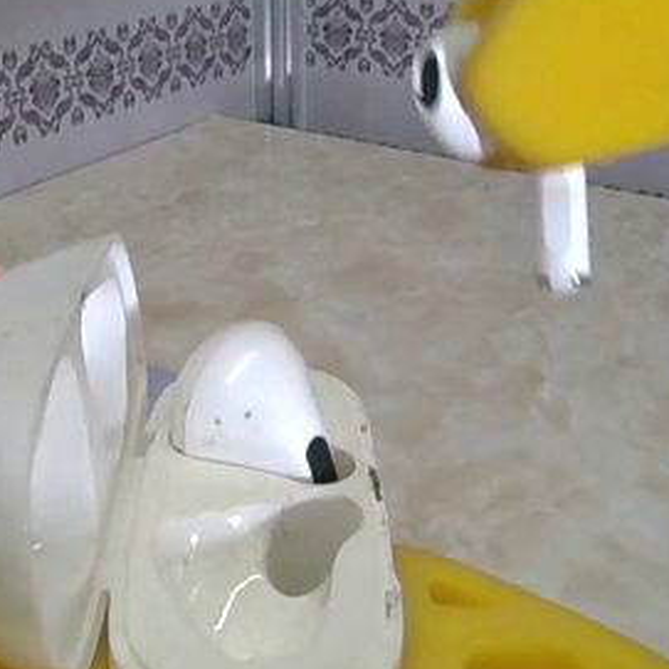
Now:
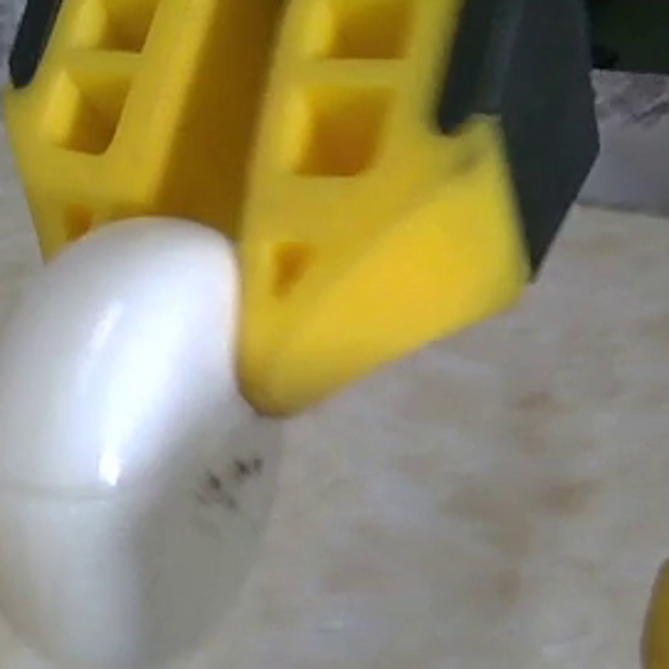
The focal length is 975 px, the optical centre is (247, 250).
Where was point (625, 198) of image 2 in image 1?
out of view
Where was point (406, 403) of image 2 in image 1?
[654, 421]
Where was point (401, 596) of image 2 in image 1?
[647, 614]
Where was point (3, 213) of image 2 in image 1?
[243, 206]
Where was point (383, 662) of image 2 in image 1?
out of view
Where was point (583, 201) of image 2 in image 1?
out of view
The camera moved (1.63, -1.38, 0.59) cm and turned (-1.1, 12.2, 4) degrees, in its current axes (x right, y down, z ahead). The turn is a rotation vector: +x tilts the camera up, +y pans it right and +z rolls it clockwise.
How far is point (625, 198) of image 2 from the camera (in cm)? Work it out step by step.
Match in image 1: out of view, so can't triangulate
Depth by eye ≈ 75.7 cm
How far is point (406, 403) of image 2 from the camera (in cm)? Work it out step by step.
Match in image 1: (654, 421)
Lens distortion: small
Without the rotation = (654, 421) rotated by (1.1, -12.2, -4) degrees = (436, 372)
Shift in y = 372 - 403 = -31 px
Pixels from centre = 372 - 250 = 122 px
Depth = (focal length × move down - pixels from centre × move ahead) / shift = (975 × (-1.38) - 122 × 0.59) / (-31) = (-1345.5 - 71.98) / (-31) = -1417.48 / (-31) = 45.7 cm
